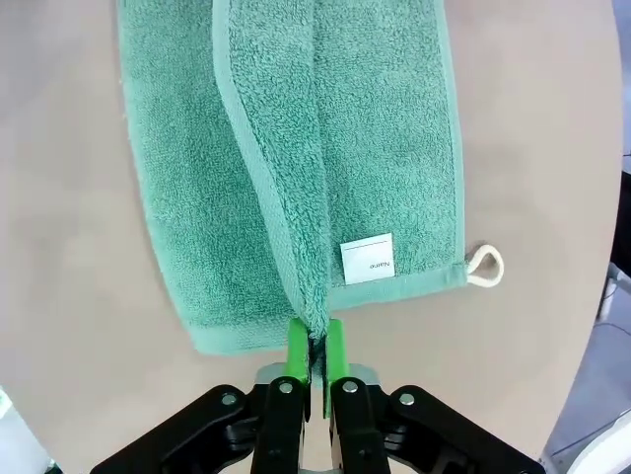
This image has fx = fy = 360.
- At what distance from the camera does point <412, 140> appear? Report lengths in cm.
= 19.5
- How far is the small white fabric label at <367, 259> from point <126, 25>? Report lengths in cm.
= 20.3
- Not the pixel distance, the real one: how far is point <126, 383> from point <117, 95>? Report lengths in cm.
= 20.9
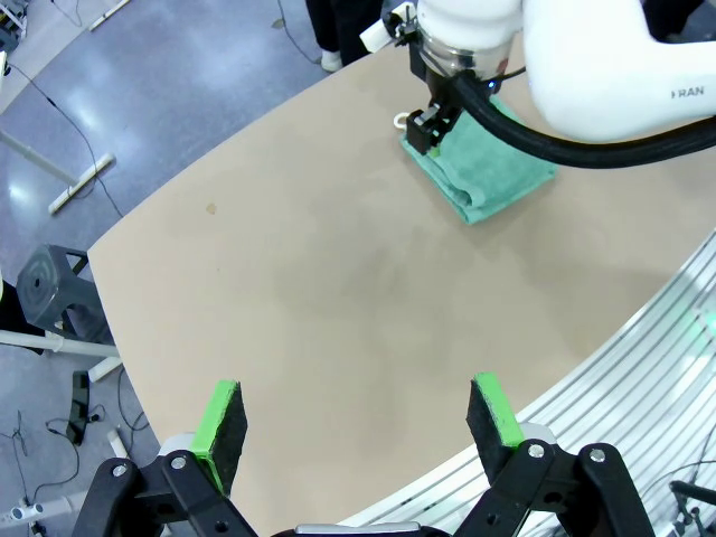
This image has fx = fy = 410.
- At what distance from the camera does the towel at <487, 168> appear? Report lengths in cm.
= 56.5
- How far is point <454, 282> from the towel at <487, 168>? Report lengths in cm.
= 18.1
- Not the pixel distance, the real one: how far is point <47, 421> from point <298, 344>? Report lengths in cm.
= 182.6
